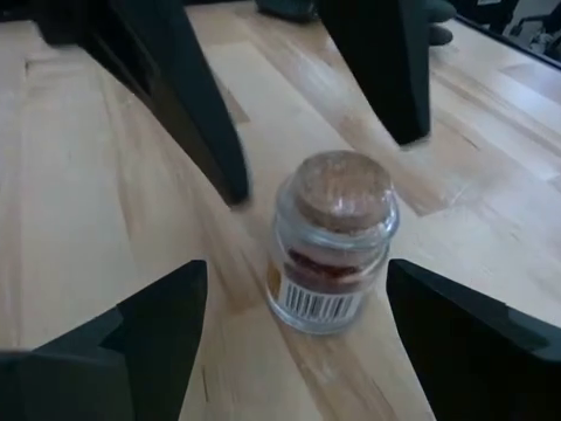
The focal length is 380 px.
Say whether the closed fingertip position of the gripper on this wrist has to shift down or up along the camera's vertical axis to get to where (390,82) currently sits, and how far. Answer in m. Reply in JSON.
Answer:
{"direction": "up", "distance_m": 0.062}

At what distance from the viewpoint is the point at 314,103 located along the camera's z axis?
0.265 m

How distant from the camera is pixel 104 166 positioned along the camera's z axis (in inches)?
7.97

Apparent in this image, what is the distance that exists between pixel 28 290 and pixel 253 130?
148 mm

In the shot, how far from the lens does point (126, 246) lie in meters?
0.166

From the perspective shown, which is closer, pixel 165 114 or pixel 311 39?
pixel 165 114

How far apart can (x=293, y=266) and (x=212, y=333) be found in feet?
0.154

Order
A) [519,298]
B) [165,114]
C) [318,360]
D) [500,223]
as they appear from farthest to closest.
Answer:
[500,223]
[519,298]
[318,360]
[165,114]

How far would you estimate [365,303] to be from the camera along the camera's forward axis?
0.506 feet

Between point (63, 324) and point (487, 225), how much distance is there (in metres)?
0.196

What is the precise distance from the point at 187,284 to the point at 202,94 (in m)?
0.045

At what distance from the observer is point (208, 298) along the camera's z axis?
0.494 feet

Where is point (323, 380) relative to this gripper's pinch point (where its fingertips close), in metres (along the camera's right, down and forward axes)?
(0.008, 0.039, 0.021)

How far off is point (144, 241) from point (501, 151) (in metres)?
0.217

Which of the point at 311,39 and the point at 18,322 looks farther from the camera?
the point at 311,39

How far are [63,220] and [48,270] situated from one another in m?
0.029

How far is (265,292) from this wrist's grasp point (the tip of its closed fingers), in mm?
48

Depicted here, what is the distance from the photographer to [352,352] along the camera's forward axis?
0.139m

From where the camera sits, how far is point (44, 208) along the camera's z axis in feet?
0.583

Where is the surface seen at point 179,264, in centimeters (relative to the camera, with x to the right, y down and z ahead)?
(-4.4, 2.3, 16.1)

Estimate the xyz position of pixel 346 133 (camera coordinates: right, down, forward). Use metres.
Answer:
(0.041, -0.048, 0.241)

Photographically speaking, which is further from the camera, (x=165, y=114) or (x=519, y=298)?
(x=519, y=298)

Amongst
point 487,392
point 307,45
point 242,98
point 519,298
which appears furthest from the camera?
point 307,45

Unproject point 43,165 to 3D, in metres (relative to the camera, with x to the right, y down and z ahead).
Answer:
(-0.128, -0.024, 0.200)

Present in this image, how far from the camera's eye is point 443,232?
0.186m

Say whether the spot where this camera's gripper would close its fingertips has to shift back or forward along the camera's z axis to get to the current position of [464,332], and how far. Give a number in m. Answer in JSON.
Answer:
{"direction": "back", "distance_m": 0.036}

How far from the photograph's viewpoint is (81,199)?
18.4 cm
